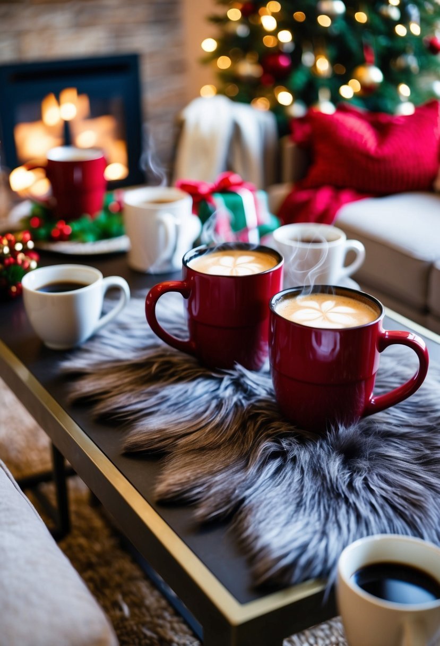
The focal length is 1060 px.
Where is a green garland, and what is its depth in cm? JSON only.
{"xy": [77, 226], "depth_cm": 166.2}
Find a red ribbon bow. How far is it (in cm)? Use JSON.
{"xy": [213, 187], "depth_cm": 168.9}
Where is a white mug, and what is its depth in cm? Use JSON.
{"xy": [69, 302], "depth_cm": 133.8}
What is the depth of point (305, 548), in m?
1.067
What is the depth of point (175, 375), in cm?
129.8
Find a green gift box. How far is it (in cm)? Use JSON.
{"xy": [240, 211], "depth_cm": 166.3}
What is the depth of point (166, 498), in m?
1.124
